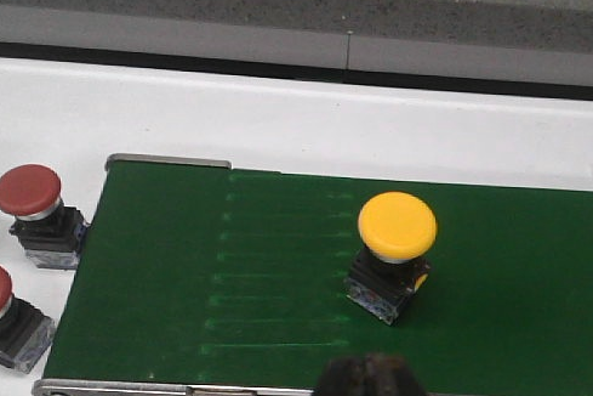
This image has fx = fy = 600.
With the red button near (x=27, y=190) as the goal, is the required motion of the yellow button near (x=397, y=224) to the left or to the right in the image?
left
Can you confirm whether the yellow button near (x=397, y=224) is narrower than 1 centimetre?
no
